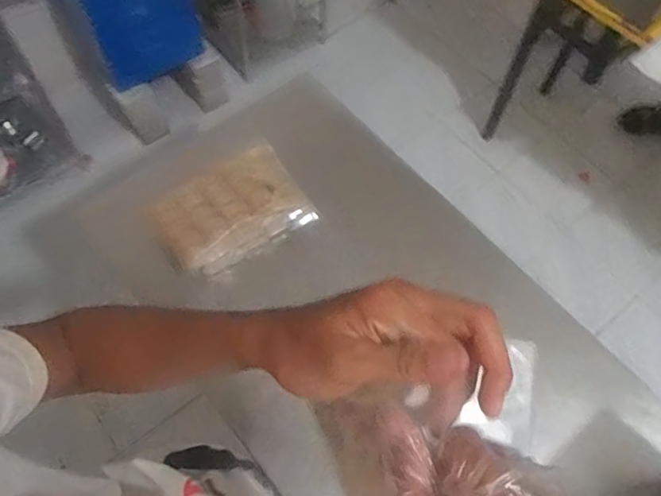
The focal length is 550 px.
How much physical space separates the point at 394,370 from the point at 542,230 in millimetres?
1690

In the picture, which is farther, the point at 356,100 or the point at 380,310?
the point at 356,100

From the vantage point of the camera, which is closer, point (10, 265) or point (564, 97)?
point (10, 265)

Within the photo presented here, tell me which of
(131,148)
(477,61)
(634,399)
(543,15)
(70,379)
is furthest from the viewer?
(477,61)

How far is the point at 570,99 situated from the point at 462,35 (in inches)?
19.01

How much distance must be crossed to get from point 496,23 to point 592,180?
0.69 meters

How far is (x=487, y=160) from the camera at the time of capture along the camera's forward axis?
1986 millimetres

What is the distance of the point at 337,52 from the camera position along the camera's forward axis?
2.15 m

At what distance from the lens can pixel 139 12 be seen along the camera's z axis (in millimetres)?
1887

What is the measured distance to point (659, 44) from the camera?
1185mm

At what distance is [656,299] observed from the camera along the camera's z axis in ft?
5.63

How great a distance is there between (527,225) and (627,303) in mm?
391

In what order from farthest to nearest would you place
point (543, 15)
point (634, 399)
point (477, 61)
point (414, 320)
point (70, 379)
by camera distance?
point (477, 61) → point (543, 15) → point (634, 399) → point (70, 379) → point (414, 320)

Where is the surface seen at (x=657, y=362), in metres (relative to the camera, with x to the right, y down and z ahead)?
(0.995, 0.347, 1.663)

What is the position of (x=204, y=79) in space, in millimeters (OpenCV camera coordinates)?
(-438, -584, 1900)

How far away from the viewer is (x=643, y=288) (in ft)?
5.70

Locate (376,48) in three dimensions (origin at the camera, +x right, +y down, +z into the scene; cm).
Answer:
(18.0, -78.5, 215.6)

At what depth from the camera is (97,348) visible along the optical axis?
40.7 cm

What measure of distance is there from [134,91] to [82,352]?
158.4 cm

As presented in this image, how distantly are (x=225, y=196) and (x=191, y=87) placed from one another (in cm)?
122.6

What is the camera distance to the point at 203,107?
1967mm

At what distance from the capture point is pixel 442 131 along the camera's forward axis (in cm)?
203.4

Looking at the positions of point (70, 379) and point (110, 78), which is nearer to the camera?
point (70, 379)
